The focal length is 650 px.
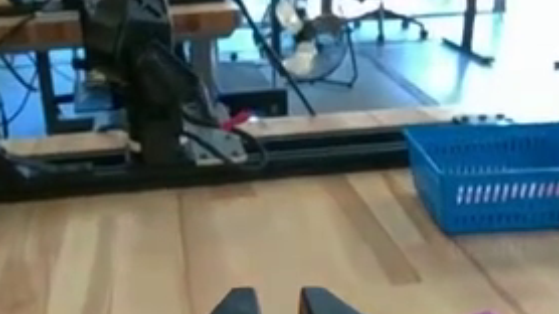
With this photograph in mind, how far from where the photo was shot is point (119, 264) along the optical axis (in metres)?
0.493

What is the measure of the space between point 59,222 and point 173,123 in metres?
0.140

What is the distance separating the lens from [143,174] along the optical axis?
619mm

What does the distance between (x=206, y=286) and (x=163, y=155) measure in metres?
0.196

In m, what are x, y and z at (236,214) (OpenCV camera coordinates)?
(-0.039, 0.051, 0.575)

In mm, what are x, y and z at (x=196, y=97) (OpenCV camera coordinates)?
(-81, -56, 632)

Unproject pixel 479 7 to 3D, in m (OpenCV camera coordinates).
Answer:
(1.359, -1.018, 4.719)

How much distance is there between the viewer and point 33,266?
1.616ft

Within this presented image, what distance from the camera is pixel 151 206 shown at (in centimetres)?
59.1

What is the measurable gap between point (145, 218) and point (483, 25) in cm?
453.8

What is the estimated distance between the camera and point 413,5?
464.3 centimetres

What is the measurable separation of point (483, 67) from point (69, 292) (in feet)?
13.262

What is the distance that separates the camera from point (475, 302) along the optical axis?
44.6 centimetres

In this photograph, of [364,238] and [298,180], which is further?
[298,180]

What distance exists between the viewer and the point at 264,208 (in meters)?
0.588

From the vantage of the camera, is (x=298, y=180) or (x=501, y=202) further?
(x=298, y=180)

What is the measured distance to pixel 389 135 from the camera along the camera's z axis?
2.320 ft

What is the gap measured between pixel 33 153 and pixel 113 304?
33.5 cm

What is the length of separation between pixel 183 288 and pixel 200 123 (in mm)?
232

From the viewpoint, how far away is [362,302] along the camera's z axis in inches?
17.54
